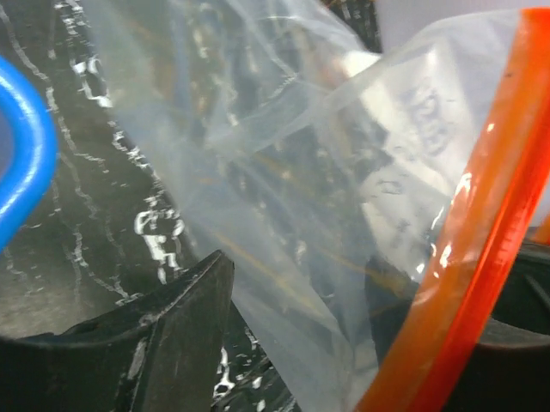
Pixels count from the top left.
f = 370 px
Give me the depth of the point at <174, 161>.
Around 36.8 cm.
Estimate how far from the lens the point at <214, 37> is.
The camera is 39.6 cm from the point at <214, 37>.
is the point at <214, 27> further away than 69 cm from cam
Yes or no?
no
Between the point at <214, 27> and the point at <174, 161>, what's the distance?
Straight line: 15.1 cm.
